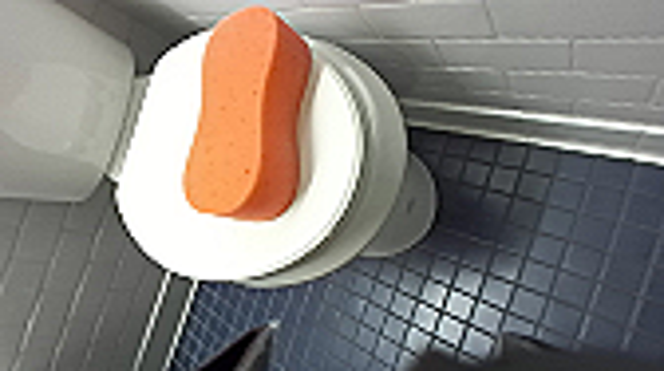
From where the camera sits, does the sponge @ <250, 112> lie nearer than the spot at <132, 183>? (yes/no)
Answer:
yes
How long would a straight line from the sponge @ <250, 112> to the spot at <132, 183> be? Roughly is fine. Reply in plain English.
Answer:
approx 34 centimetres
What's the distance to the spot at <128, 203> from the camera position? Roughly is fine. Reply in plain English.
Answer:
57 centimetres from the camera.
quick q: the spot at <420, 317> under 30 centimetres from the cam? (yes/no)
Answer:
no
Estimate the distance between the camera and the spot at <294, 159>. Roughly is fine. Reply in plain English.
Answer:
About 37 centimetres from the camera.
Out of the spot at <405, 222> and the spot at <140, 317>, which is closer in? Reply in plain English.
Answer:
The spot at <405, 222> is in front.
Judging from the image, how far is the spot at <128, 203> from the spot at <140, 317>? Roughly is fine. Reply in plain English.
Answer:
Looks like 64 centimetres.
What is the depth value of the spot at <464, 207>? Roughly is fine. Reply in plain English.
Answer:
Around 72 centimetres.
